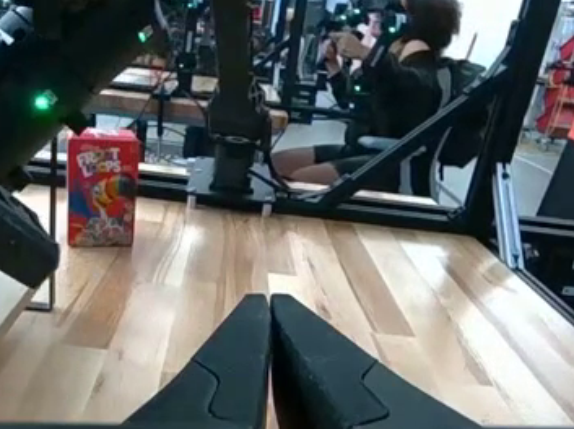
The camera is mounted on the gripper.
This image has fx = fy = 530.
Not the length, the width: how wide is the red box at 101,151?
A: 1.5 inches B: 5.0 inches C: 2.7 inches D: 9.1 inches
C
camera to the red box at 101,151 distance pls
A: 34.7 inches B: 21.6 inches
B
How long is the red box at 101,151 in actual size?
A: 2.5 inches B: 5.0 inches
B
